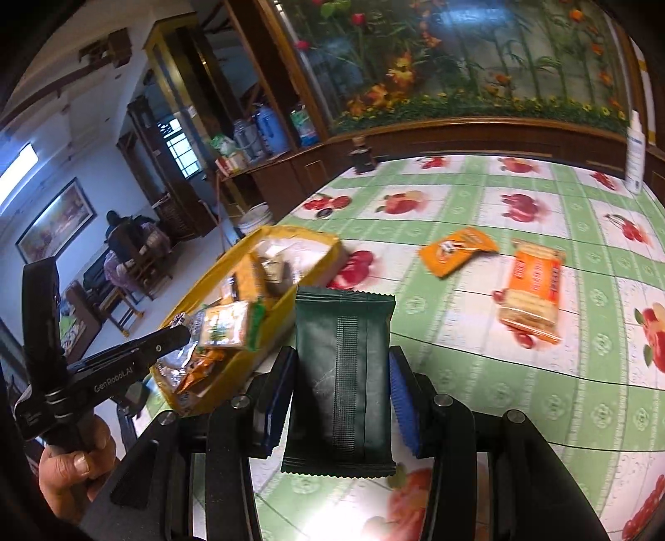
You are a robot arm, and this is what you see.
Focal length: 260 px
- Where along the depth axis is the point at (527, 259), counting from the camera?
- 20.9 cm
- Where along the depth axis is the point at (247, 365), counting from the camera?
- 25.0 cm
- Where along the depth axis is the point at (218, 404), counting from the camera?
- 22.7 cm
